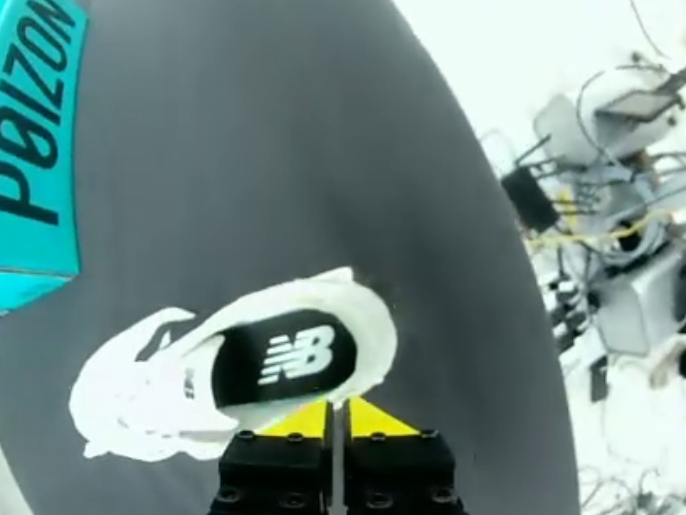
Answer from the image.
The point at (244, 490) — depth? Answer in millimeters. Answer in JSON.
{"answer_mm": 70}
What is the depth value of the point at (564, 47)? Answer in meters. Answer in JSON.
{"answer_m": 1.13}
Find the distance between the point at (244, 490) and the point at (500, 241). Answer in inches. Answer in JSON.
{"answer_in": 11}
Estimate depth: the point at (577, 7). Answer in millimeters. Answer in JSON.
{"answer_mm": 1166}
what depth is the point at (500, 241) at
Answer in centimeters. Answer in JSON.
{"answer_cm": 28}
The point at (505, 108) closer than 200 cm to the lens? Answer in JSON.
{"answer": true}
